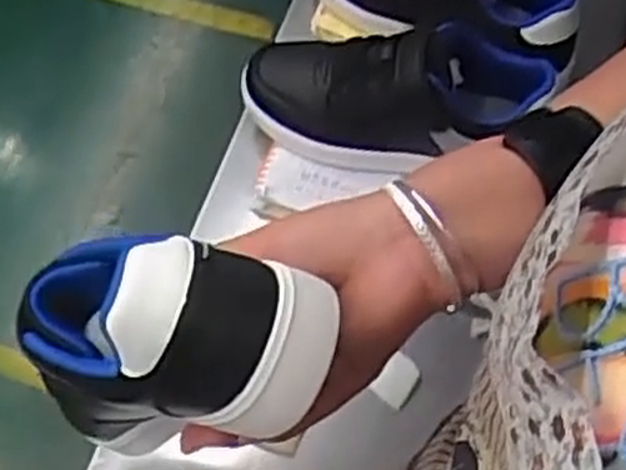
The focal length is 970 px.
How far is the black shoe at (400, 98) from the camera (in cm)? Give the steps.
Opposite edges: (245, 106), (558, 73)
Real size across the line of sight: about 22.7 cm
Size in the image = sqrt((558 - 245)^2 + (106 - 73)^2) = 315 px
Distance = focal length * real size / size in the image = 970 * 22.7 / 315 = 69.9 cm
